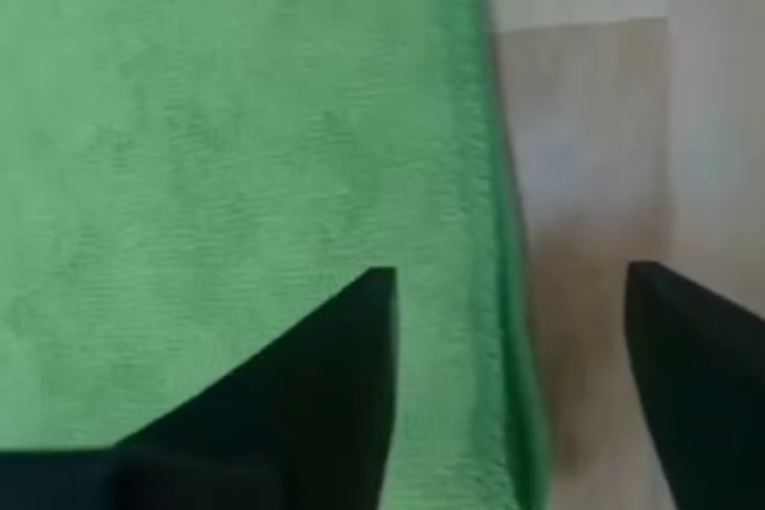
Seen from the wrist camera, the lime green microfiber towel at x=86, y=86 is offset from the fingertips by 0.090m to the left.
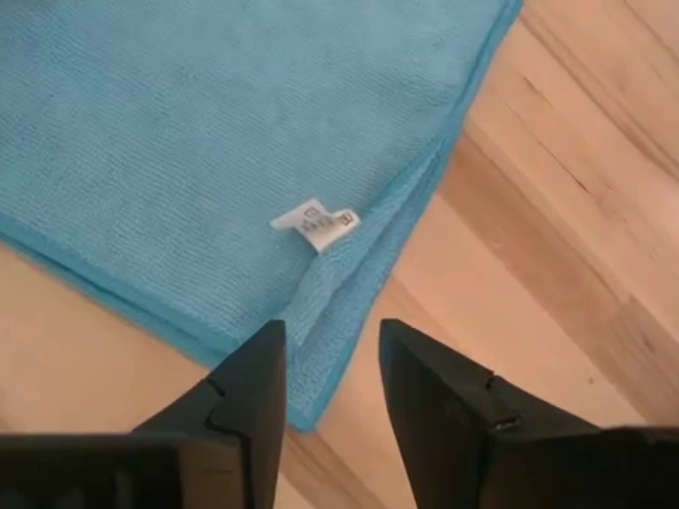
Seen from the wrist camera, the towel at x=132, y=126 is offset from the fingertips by 0.073m to the left.
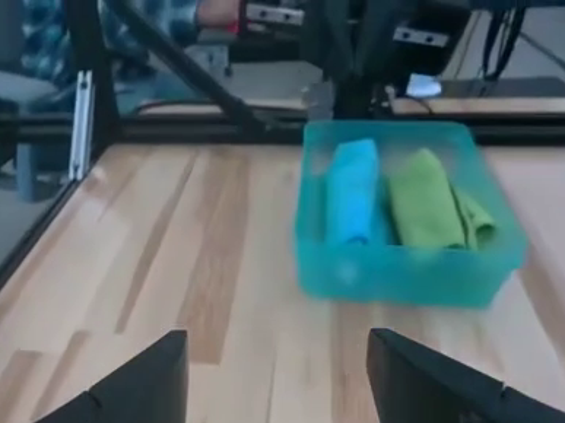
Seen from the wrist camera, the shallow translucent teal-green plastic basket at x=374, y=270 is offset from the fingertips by 0.108m to the right.
